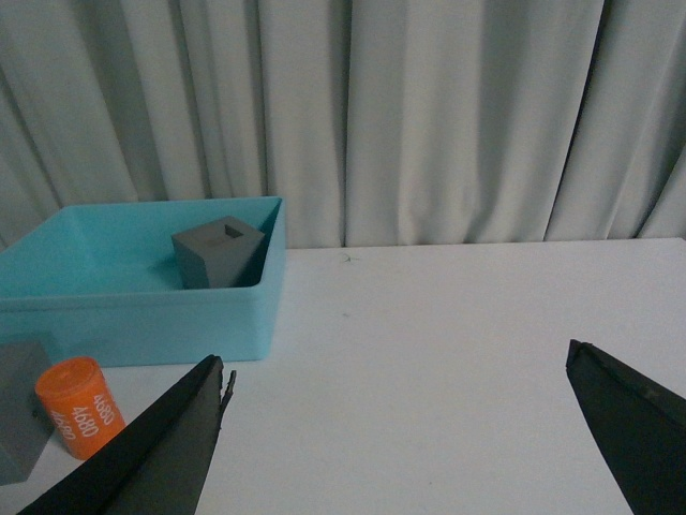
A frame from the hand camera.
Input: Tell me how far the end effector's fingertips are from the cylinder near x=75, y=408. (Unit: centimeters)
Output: about 35.8 centimeters
